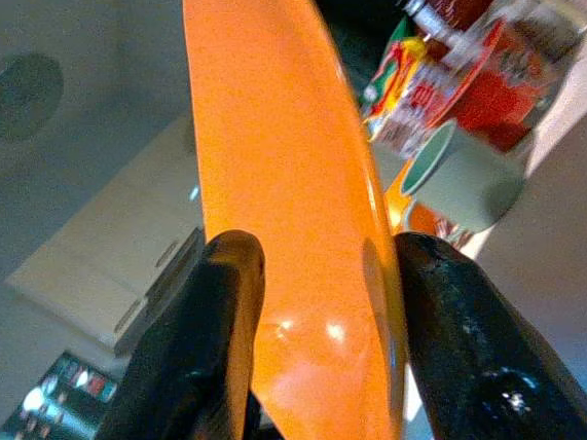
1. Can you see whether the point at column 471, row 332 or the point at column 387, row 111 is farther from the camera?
Of the point at column 471, row 332 and the point at column 387, row 111, the one with the larger depth is the point at column 387, row 111.
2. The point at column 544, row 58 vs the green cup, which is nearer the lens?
In this photo, of the point at column 544, row 58 and the green cup, the one closer to the camera is the green cup.
